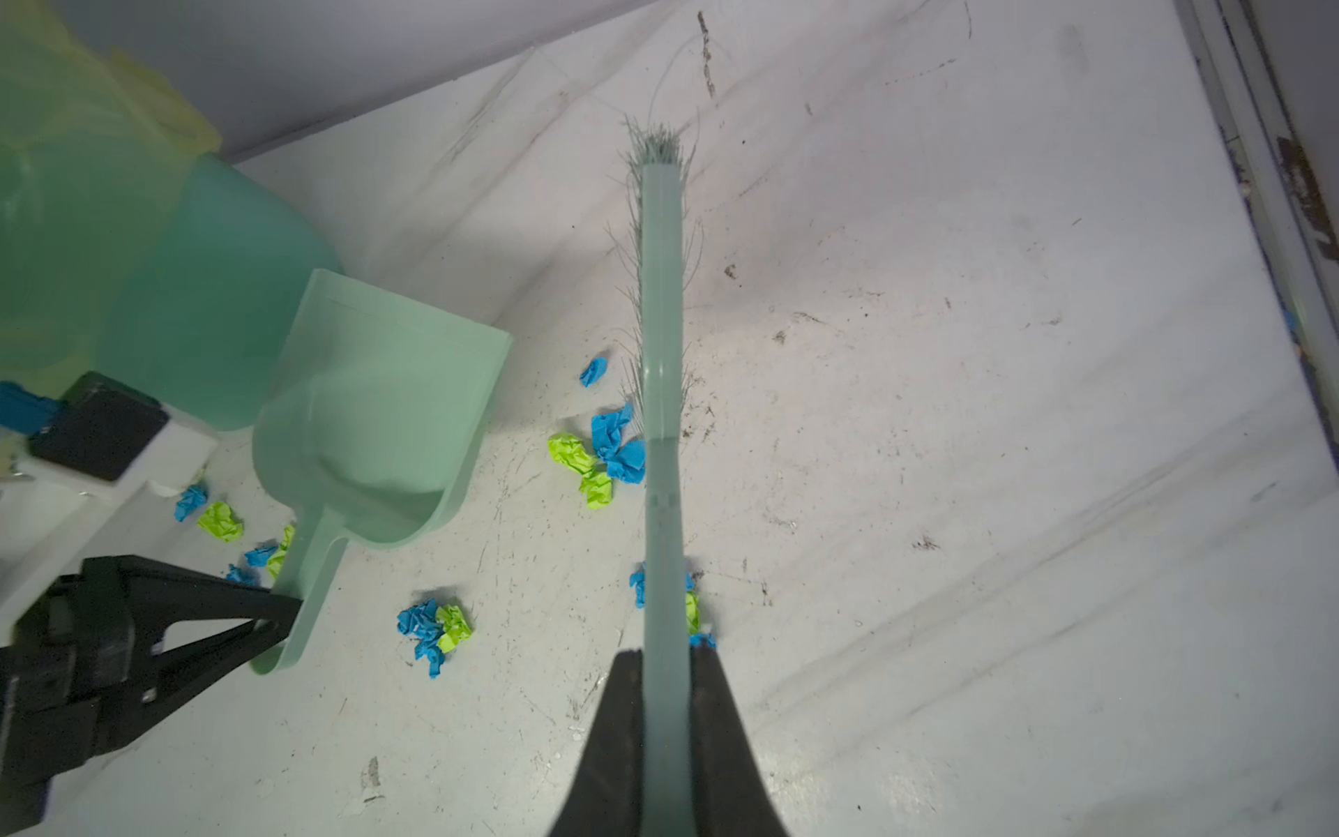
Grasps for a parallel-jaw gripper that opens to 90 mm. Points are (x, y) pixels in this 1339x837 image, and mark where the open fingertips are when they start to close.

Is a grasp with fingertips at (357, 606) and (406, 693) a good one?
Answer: No

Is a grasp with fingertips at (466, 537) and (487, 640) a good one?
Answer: No

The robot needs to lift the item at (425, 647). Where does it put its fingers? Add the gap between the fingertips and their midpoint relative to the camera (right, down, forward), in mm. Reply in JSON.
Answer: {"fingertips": [[424, 587], [448, 688]], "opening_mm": 69, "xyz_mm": [-163, 158, 342]}

